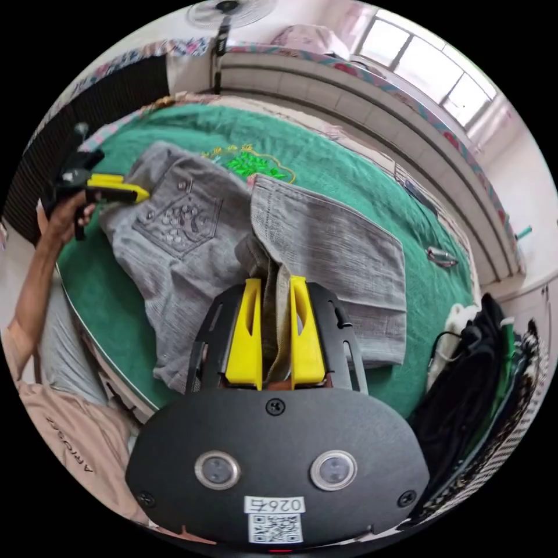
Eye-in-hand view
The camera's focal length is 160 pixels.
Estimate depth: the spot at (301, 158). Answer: The depth is 0.379 m.
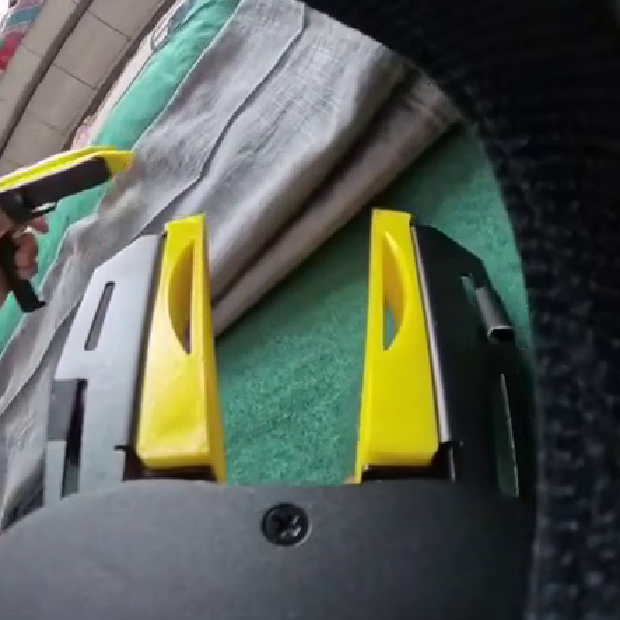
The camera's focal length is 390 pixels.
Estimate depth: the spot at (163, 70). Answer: The depth is 0.416 m.
